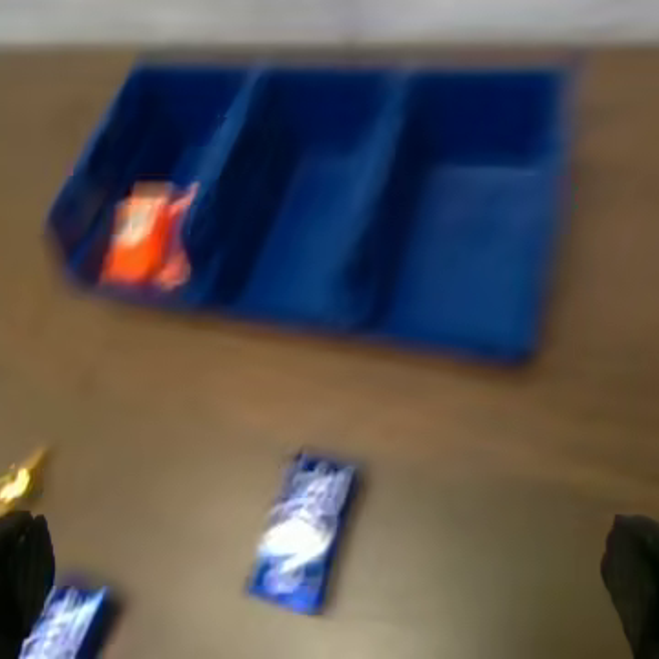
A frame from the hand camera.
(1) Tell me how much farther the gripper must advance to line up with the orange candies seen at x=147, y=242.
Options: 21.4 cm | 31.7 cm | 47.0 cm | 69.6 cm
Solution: 31.7 cm
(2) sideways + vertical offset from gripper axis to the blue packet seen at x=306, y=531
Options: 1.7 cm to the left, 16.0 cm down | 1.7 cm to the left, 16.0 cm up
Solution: 1.7 cm to the left, 16.0 cm down
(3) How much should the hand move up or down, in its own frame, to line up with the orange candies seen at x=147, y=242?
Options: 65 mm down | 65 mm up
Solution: 65 mm down
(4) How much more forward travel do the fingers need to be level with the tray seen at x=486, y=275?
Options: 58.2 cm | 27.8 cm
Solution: 27.8 cm
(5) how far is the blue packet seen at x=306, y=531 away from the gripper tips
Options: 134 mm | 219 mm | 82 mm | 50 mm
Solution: 219 mm
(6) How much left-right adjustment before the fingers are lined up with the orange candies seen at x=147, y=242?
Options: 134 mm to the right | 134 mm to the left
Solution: 134 mm to the left
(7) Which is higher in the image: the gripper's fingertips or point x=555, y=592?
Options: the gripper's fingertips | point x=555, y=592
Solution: the gripper's fingertips
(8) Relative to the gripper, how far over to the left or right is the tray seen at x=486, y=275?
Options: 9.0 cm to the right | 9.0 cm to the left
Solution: 9.0 cm to the right
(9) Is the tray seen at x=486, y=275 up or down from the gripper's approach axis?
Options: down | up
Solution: down
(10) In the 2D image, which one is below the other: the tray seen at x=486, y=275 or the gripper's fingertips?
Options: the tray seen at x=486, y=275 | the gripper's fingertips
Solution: the gripper's fingertips
